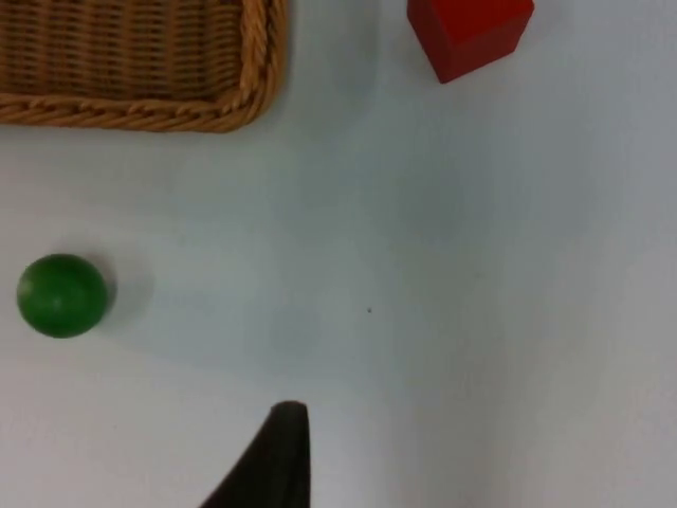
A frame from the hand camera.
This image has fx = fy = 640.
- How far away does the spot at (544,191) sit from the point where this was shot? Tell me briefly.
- The spot at (544,191) sits about 14.3 inches away.
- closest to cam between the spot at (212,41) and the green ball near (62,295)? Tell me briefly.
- The green ball near (62,295), I think.
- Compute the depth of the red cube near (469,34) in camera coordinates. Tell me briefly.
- 13.0 inches.
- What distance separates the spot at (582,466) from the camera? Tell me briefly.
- Estimated at 13.2 inches.
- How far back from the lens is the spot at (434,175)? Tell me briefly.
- Depth: 14.4 inches.
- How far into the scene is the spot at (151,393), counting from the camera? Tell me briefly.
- Around 13.7 inches.
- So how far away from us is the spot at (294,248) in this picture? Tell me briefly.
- I'd estimate 14.2 inches.
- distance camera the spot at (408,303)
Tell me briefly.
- 13.9 inches from the camera.
